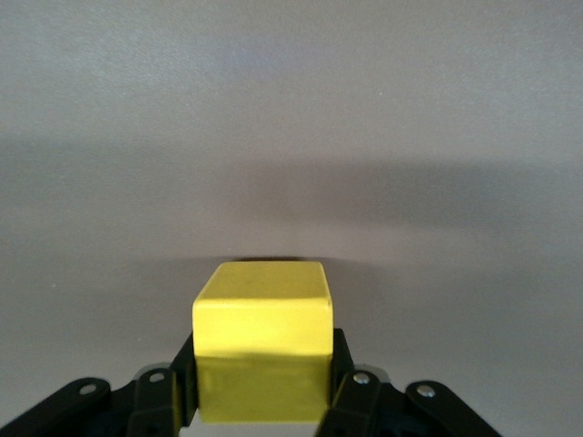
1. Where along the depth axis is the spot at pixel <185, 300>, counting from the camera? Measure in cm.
About 18.7 centimetres from the camera.
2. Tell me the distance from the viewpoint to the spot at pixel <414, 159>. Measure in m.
0.167 metres.
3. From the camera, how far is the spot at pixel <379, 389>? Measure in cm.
10.9 centimetres or so.
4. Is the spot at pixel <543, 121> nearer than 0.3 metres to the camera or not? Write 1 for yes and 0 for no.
1
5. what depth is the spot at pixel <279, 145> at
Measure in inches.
It's about 6.5 inches away.
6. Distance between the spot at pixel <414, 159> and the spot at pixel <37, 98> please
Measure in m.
~0.176 metres
